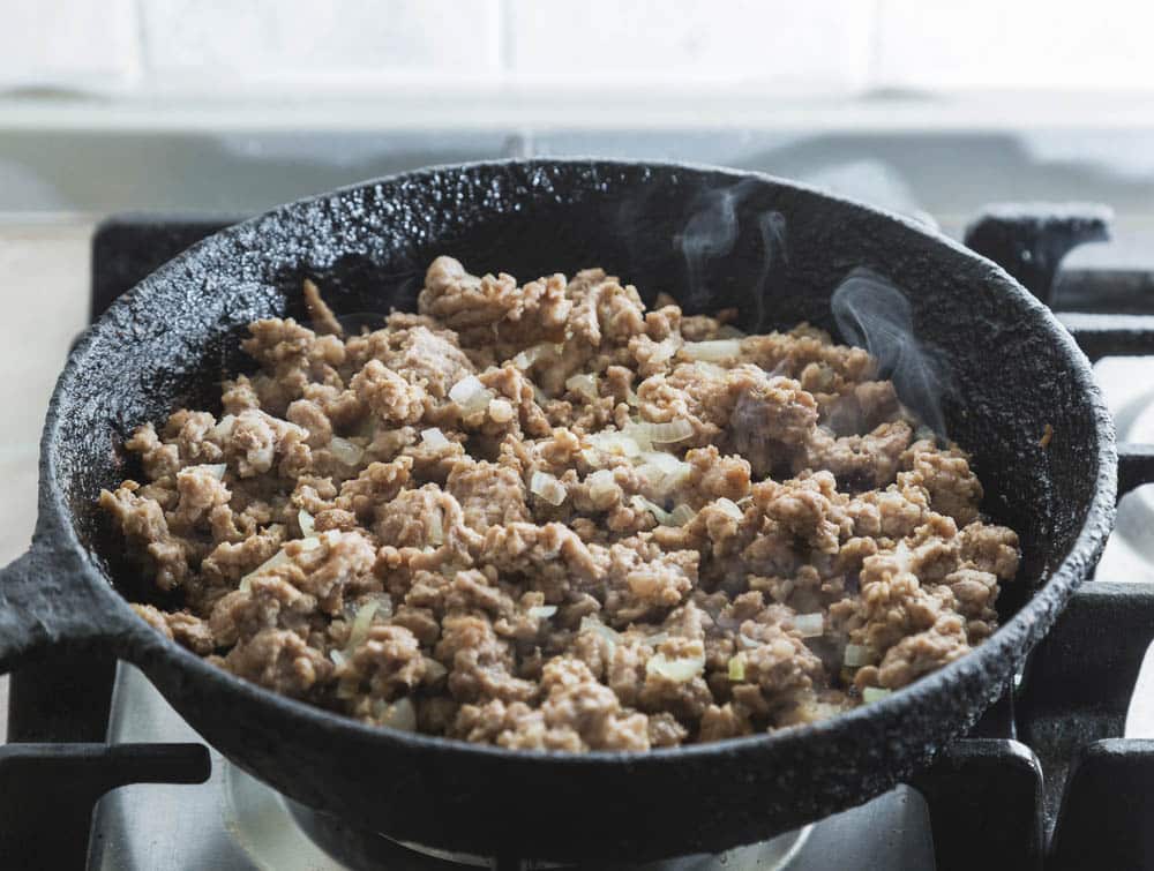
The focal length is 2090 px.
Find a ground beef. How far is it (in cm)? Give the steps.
Pixel: (564, 520)
Edges: (100, 500), (1014, 548)
Span in the image = sqrt((1014 - 100)^2 + (548 - 500)^2) = 915 px
Real span: about 23.1 cm
Depth = focal length * real span / span in the image = 2090 * 23.1 / 915 = 52.8 cm
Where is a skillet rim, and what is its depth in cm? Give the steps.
Pixel: (841, 722)
Edges: (42, 504), (1116, 488)
Span in the image = sqrt((1116 - 42)^2 + (504 - 488)^2) = 1074 px
Real span: about 24.2 cm
Depth = focal length * real span / span in the image = 2090 * 24.2 / 1074 = 47.1 cm
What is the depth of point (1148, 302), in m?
0.71
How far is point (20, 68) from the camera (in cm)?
77.4
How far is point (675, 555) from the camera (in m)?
0.52
